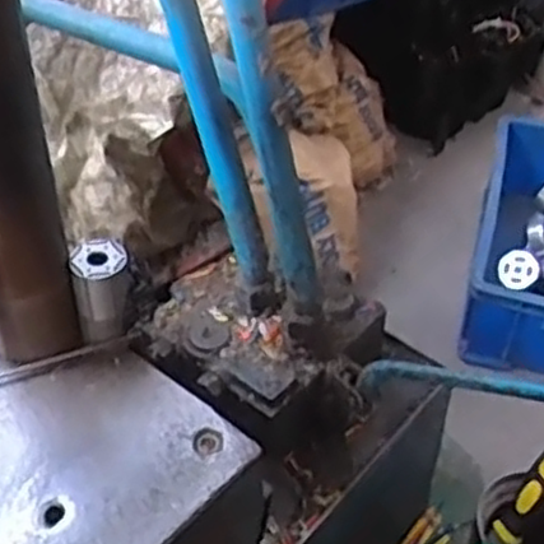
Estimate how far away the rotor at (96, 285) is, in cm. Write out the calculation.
Endpoints: (94, 240), (113, 339)
Physical size ≈ 7.0 cm
Apparent size = √((113 − 94)² + (339 − 240)²) = 101 px
Focal length ≈ 890 px
Distance = focal length × physical size ÷ apparent size = 890 × 7.0 ÷ 101 = 61.7 cm
